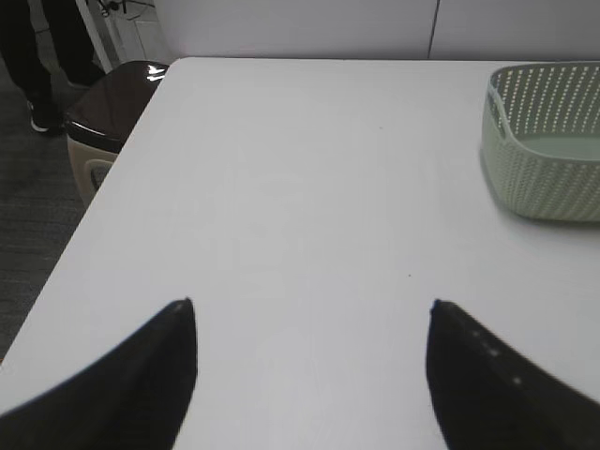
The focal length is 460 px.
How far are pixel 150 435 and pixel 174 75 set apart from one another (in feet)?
1.969

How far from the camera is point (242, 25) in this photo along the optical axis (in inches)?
25.13

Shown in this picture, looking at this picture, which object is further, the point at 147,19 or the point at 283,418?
the point at 147,19

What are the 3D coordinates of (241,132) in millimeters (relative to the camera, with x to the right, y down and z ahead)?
(-73, -94, 543)

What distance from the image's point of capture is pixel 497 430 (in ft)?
0.263

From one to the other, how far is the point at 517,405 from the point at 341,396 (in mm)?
284

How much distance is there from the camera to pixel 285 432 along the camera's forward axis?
0.321 meters

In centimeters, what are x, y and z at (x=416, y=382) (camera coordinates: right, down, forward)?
(8.5, 12.7, 34.6)

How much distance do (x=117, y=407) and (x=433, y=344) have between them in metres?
0.072

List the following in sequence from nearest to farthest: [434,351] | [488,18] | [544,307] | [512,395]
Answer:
[512,395]
[434,351]
[544,307]
[488,18]

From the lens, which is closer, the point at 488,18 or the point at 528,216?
the point at 528,216

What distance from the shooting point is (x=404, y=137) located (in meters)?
0.539

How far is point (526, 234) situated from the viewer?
44.1 centimetres

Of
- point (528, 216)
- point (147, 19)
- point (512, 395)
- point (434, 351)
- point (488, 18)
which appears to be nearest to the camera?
point (512, 395)

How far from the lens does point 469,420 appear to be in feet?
0.305

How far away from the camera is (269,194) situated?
47.5 centimetres

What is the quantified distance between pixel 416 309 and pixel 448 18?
1.387ft

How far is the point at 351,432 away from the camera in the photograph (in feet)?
1.055

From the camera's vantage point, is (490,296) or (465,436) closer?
(465,436)

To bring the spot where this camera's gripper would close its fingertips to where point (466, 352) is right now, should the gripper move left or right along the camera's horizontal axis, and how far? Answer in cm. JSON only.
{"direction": "right", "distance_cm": 3.1}

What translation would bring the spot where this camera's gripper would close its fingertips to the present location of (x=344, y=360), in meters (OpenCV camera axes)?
(0.030, 0.082, 0.236)

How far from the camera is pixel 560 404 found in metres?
0.073

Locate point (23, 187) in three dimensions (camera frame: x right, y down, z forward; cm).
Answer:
(-83.2, -7.5, 138.6)

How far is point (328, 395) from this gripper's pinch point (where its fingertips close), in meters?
0.241

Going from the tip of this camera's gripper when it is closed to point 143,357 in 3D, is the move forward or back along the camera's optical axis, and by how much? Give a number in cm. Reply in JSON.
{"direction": "back", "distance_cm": 3.2}

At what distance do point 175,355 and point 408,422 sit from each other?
0.891ft

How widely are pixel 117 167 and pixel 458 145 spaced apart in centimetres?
38.2
